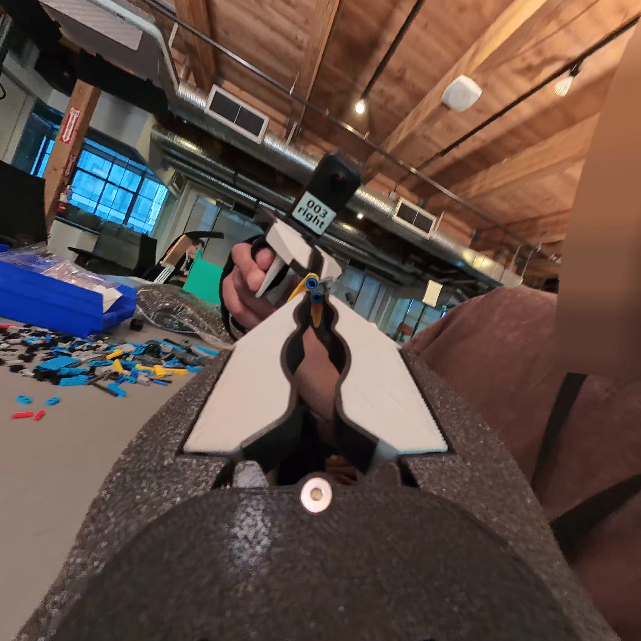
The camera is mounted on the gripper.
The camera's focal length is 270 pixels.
Relative to the point at (x=238, y=425), the point at (x=637, y=560) is further back by 100 mm.
Seen from the camera, the point at (x=281, y=144) lies at a depth of 3459 mm.
As far as I can tell, the point at (x=71, y=63) is 3961 mm from the camera.
The point at (x=107, y=424) and the point at (x=59, y=598) differ in depth, and the closer of them is the point at (x=59, y=598).
The camera is separated from the point at (x=618, y=409) by 218 mm.
